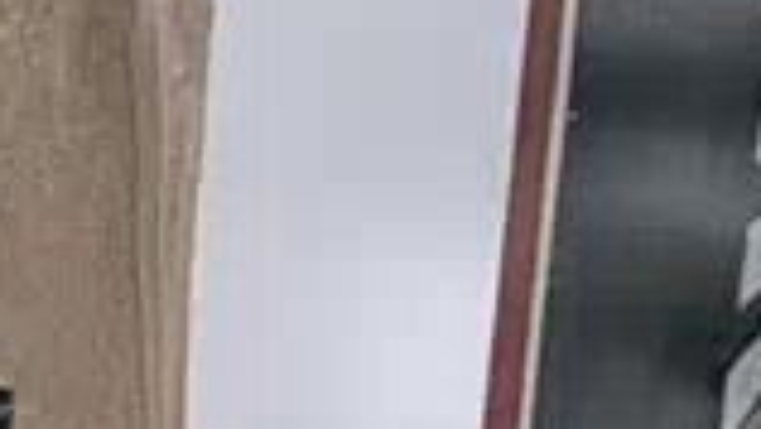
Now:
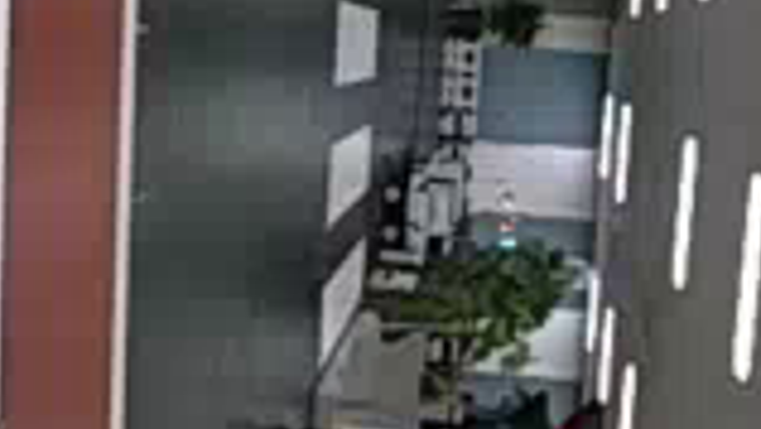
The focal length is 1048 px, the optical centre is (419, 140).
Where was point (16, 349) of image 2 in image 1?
hidden
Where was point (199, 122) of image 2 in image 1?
[617, 198]
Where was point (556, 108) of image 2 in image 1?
out of view
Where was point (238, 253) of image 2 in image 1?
[645, 333]
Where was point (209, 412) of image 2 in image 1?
out of view
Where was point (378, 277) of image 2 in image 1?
out of view
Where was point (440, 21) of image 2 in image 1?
out of view
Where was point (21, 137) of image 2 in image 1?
hidden
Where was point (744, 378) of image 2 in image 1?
out of view
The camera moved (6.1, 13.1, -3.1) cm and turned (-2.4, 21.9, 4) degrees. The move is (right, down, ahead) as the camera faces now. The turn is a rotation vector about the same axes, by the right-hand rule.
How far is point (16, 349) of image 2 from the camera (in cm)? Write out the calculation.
Same point in image 1: hidden, so can't triangulate
Estimated depth ~ 261.7 cm
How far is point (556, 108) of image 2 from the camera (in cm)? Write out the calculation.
Same point in image 1: out of view, so can't triangulate
Estimated depth ~ 1066.2 cm
